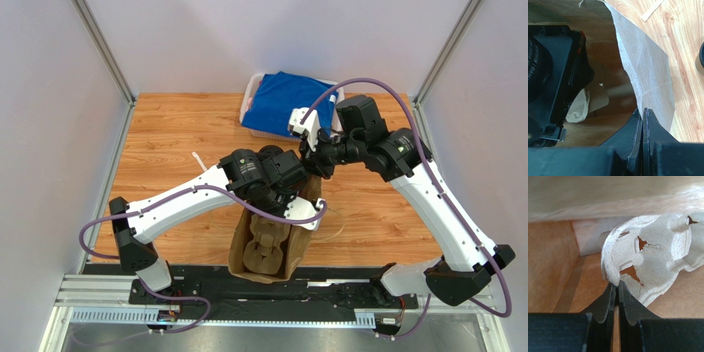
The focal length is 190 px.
**Question:** Range to the surface at (540, 57)?
**Answer:** 0.141 m

**Question:** What's the distance to the surface at (546, 165) from the camera position?
**Answer:** 0.034 m

**Question:** Of the surface at (688, 66) and the surface at (560, 114), which has the smaller depth?
**Answer:** the surface at (560, 114)

**Question:** Camera-to-surface at (660, 12) range?
**Answer:** 0.479 m

**Question:** Relative to the camera, is the surface at (554, 86) nearer than the surface at (689, 43)?
**Answer:** yes

